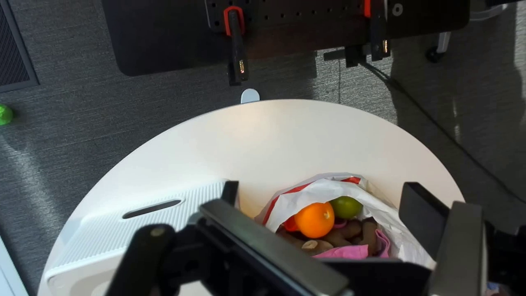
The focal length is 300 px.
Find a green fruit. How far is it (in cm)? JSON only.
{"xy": [346, 207], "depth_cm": 57.4}
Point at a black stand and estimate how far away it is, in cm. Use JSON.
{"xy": [164, 41], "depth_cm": 49.3}
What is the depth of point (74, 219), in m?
0.557
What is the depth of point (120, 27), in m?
0.477
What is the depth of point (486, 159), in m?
1.571
